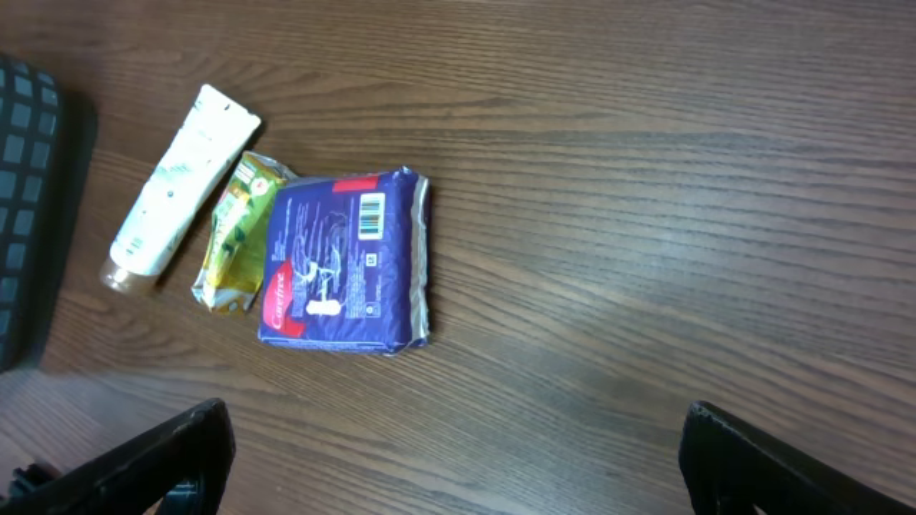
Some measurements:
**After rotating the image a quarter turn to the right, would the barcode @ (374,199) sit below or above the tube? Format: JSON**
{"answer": "below"}

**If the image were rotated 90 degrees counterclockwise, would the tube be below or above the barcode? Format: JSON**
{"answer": "below"}

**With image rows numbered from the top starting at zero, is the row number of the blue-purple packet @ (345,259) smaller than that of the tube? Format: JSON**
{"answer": "no"}

